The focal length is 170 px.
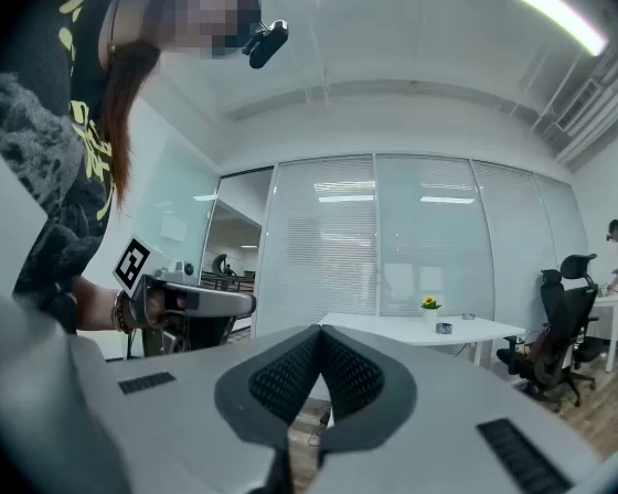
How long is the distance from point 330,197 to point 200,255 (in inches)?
65.49

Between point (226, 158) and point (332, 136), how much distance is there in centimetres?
153.2

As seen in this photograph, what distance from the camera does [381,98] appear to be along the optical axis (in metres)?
1.663

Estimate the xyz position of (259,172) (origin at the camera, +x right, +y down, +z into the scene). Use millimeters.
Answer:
(-631, -939, 1986)

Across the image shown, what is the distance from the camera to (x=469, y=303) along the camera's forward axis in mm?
995

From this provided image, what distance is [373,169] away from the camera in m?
1.496

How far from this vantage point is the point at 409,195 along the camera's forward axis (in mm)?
1341

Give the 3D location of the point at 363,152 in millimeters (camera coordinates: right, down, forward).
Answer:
(553, -987, 1536)

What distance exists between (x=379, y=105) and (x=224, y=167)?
2.239 meters

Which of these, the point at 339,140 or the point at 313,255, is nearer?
the point at 313,255

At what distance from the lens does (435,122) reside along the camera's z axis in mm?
1380

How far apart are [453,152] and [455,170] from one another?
0.226 m

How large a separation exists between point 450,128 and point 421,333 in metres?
2.248

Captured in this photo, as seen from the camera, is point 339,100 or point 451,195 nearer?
point 451,195

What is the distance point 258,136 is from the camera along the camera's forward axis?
207.0cm

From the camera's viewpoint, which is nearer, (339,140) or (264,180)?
(339,140)

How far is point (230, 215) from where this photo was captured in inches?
80.50

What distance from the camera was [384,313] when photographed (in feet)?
3.942

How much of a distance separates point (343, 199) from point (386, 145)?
2.632 ft

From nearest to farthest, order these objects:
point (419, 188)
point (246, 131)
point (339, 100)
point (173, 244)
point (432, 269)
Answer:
point (432, 269) → point (419, 188) → point (173, 244) → point (339, 100) → point (246, 131)

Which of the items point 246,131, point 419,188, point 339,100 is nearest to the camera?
point 419,188

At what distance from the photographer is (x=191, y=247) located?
1.754 m

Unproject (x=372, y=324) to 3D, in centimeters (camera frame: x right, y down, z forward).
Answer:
(39.2, 49.2, 94.2)
